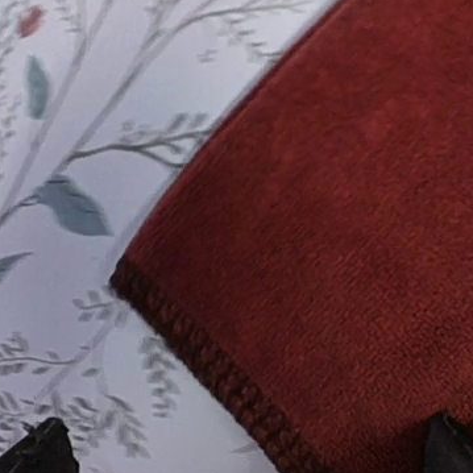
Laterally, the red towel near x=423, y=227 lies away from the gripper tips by 4.0 cm right.
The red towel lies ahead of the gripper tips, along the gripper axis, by 2.5 cm.
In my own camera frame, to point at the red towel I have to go up.
